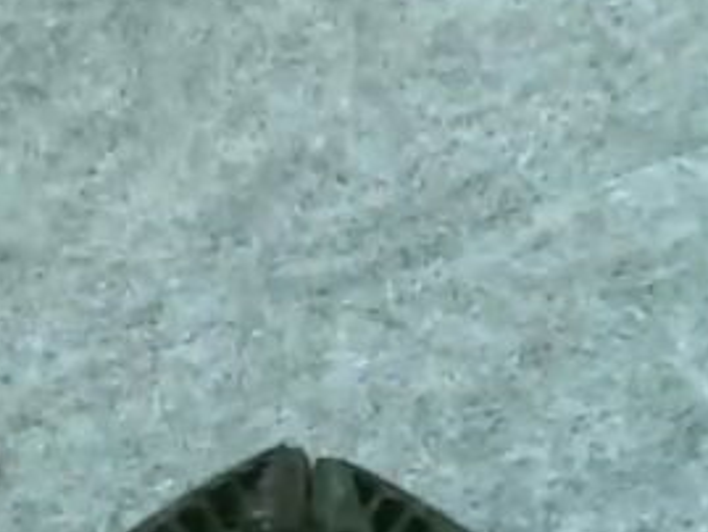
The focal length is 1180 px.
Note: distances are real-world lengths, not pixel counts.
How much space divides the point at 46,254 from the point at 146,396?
28 millimetres

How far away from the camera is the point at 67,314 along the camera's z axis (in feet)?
0.604

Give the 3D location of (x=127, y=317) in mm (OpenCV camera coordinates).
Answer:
(-35, 8, 183)

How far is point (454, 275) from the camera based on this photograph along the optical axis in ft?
0.578

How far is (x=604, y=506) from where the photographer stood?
0.167 meters

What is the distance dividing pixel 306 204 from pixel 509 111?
3.4cm

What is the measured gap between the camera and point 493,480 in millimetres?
170

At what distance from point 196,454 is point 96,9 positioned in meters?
0.073

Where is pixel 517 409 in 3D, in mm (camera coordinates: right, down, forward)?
(24, 21, 171)

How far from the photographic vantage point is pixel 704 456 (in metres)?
0.166

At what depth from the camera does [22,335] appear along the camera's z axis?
0.184 meters

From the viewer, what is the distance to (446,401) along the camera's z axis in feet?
0.568

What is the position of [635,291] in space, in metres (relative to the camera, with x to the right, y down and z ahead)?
(0.041, 0.004, 0.172)

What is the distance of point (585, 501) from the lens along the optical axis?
0.168 m

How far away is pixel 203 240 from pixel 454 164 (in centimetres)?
4.0

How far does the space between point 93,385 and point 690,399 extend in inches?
3.49

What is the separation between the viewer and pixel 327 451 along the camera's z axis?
0.571ft

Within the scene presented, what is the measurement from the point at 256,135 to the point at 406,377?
44 mm
